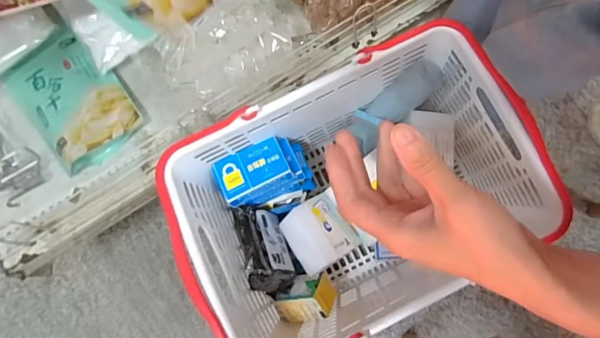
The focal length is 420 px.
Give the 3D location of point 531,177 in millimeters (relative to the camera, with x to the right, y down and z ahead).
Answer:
(288, 11, 491)

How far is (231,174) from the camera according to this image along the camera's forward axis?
1.966 ft

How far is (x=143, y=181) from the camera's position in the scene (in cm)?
60.3

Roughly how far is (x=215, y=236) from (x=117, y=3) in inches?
11.87

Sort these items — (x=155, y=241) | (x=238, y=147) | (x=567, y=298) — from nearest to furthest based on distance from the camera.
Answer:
(x=567, y=298)
(x=238, y=147)
(x=155, y=241)

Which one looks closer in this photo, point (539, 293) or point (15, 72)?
point (539, 293)

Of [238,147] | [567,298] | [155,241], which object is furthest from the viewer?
[155,241]

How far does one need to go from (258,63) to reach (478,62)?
11.19 inches

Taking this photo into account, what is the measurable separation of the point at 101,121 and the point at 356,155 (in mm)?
415

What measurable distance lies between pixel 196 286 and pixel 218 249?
0.065 metres

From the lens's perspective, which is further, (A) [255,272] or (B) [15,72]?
(B) [15,72]

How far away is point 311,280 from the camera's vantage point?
0.620m

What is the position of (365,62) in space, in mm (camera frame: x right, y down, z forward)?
(86, -137, 526)

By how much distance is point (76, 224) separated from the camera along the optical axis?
0.599m

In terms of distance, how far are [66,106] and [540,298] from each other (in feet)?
1.987

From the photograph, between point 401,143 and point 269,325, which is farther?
point 269,325

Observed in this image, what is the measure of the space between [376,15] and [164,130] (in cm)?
33.7

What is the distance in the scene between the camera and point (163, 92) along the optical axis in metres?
0.613

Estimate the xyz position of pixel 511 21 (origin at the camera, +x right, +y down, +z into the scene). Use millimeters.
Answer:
(211, -146, 387)

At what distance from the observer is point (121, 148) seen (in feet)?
2.030

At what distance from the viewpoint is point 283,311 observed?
2.071 feet

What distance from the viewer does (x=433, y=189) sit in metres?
0.250

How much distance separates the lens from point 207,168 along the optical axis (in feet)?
1.965
